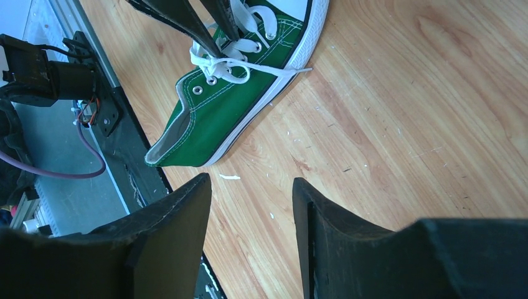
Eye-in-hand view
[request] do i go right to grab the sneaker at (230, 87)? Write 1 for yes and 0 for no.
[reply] 0
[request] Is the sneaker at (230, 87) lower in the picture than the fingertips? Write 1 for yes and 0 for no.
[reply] 0.
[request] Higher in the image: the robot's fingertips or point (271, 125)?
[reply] Point (271, 125) is higher in the image.
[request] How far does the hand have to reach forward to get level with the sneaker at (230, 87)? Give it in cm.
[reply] Close to 12.8 cm.
